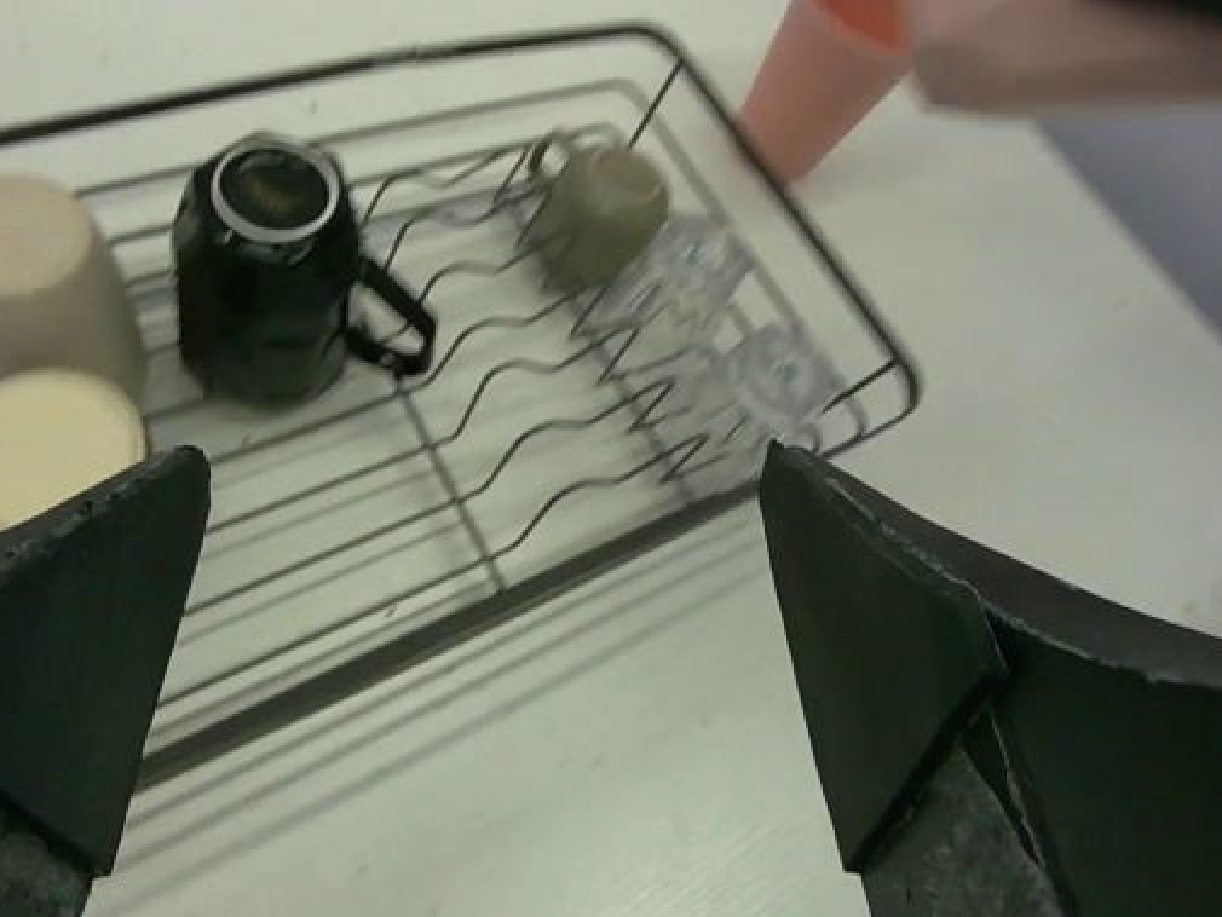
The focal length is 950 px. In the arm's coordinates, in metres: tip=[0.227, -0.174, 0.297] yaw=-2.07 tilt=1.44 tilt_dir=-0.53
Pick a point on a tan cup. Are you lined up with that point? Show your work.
Tan cup: pixel (25, 291)
Going straight down, the gripper lands at: (330, 802)
Offset right in the image ≈ -0.129 m
Offset up in the image ≈ 0.135 m
Image right, in the arm's axes = (cos(yaw), sin(yaw)) = (cos(-2.07), sin(-2.07)) = (-0.479, -0.878)
Image up, in the arm's axes = (-sin(yaw), cos(yaw)) = (0.878, -0.479)
Move = offset right × image right + offset up × image up = -0.129 × (-0.479, -0.878) + 0.135 × (0.878, -0.479) = (0.180, 0.049) m
Target = tip + move = (0.227, -0.174) + (0.180, 0.049) = (0.407, -0.125) m
Length of the move = √(0.180² + 0.049²) = 0.187 m
Lined up (within 0.02 m)? 0.187 ≥ 0.02, so no
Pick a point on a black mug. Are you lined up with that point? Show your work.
Black mug: pixel (274, 262)
Going straight down, the gripper lands at: (330, 802)
Offset right in the image ≈ -0.049 m
Offset up in the image ≈ 0.161 m
Image right, in the arm's axes = (cos(yaw), sin(yaw)) = (cos(-2.07), sin(-2.07)) = (-0.479, -0.878)
Image up, in the arm's axes = (-sin(yaw), cos(yaw)) = (0.878, -0.479)
Move = offset right × image right + offset up × image up = -0.049 × (-0.479, -0.878) + 0.161 × (0.878, -0.479) = (0.165, -0.034) m
Target = tip + move = (0.227, -0.174) + (0.165, -0.034) = (0.392, -0.208) m
Length of the move = √(0.165² + (-0.034)²) = 0.168 m
Lined up (within 0.02 m)? 0.168 ≥ 0.02, so no
